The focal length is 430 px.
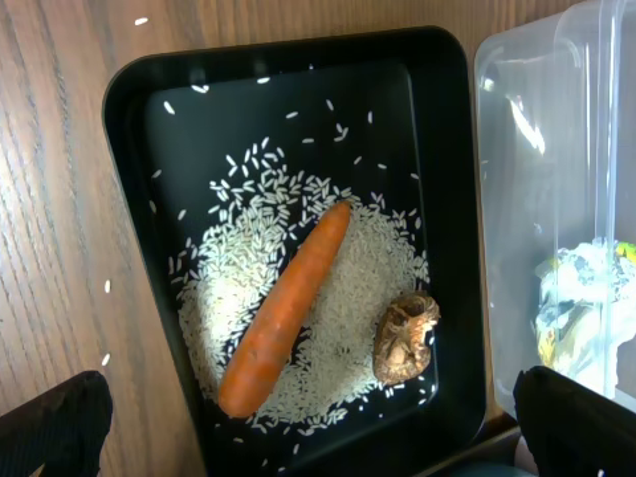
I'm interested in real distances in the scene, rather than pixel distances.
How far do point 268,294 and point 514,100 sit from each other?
21.5 centimetres

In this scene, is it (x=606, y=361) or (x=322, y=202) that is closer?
(x=322, y=202)

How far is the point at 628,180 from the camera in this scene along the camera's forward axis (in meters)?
0.376

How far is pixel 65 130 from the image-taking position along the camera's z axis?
0.198 m

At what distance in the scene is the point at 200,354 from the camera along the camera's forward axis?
24.4 centimetres

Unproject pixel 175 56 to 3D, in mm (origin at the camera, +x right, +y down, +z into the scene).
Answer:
(-58, -74, 174)

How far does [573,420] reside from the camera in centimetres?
7.6

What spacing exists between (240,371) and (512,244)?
0.734ft

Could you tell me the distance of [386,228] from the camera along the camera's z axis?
0.909ft

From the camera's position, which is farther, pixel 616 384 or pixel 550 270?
pixel 616 384

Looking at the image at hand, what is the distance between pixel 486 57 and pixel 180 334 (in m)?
0.256

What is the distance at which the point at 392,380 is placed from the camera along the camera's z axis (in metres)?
0.282

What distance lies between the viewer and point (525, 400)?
9.2 cm

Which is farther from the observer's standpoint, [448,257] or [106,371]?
[448,257]

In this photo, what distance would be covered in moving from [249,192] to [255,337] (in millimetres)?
79

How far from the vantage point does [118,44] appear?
0.199 m

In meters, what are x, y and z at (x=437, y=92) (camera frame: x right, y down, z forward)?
(0.070, -0.086, 0.252)

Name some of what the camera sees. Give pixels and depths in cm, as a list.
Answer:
- black tray (139, 159): 21.2 cm
